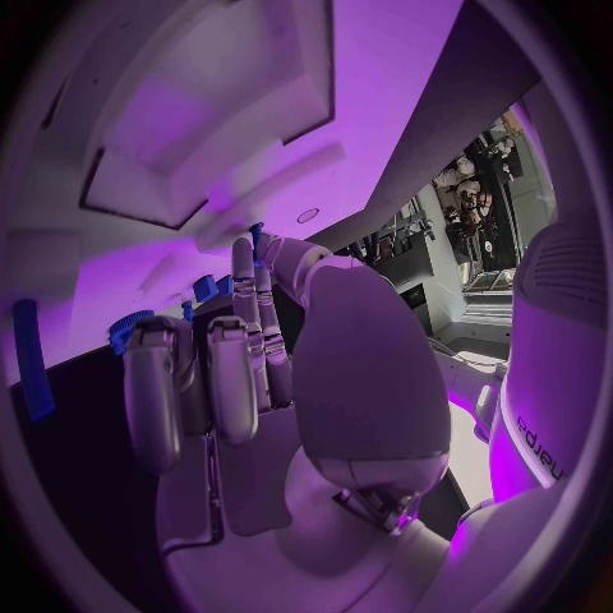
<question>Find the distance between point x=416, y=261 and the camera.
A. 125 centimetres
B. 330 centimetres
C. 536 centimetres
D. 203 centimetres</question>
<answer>A</answer>
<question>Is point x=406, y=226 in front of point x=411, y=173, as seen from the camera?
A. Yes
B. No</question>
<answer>B</answer>
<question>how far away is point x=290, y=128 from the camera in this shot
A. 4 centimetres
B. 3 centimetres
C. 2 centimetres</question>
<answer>A</answer>
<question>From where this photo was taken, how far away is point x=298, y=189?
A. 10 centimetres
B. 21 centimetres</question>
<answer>A</answer>
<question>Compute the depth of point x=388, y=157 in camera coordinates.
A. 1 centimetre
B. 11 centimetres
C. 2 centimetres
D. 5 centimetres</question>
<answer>B</answer>
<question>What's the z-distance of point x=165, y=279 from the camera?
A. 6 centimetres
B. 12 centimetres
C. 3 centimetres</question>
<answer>B</answer>
